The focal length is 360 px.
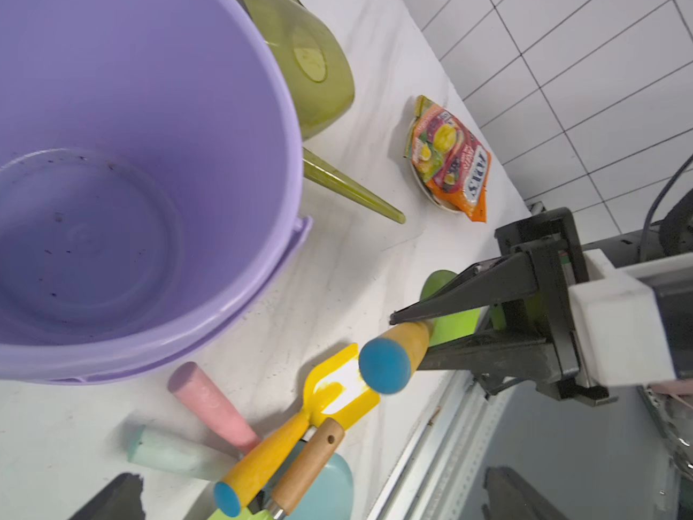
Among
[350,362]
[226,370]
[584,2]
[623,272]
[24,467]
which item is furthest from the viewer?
[584,2]

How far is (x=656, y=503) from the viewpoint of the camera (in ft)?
2.377

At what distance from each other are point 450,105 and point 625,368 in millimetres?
575

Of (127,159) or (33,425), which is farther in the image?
(127,159)

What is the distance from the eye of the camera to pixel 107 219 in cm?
27.2

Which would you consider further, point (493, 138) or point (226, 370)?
point (493, 138)

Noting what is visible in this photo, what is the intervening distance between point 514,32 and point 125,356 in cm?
71.7

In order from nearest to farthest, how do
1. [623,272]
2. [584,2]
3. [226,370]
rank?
[623,272], [226,370], [584,2]

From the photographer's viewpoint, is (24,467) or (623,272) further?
(24,467)

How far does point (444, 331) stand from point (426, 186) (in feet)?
1.083

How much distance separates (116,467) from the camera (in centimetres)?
24.1

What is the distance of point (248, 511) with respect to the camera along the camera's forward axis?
26.5 cm

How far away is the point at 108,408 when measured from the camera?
24.7cm

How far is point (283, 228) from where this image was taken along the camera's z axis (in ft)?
0.581

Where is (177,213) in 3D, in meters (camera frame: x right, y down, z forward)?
(-0.148, -0.038, 0.301)

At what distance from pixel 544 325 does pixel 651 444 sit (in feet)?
2.640

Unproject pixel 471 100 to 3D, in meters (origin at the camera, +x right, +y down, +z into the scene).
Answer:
(0.225, -0.274, 0.719)

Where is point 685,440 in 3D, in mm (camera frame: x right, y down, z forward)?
(661, 337, 783)

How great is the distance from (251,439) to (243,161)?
0.206 metres

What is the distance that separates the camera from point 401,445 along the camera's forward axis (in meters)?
0.407

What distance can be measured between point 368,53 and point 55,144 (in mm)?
439

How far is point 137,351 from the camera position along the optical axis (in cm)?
12.5

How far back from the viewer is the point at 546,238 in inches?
8.69
